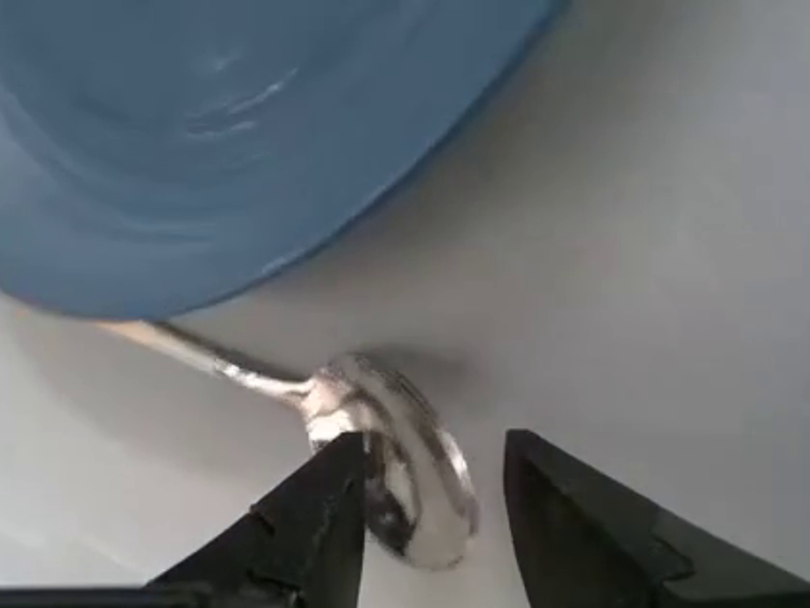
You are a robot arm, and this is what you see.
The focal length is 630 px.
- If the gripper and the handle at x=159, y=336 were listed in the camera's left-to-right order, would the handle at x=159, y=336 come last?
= no
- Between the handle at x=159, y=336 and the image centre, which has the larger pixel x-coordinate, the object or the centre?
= the centre
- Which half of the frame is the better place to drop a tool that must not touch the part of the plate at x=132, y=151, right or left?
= right
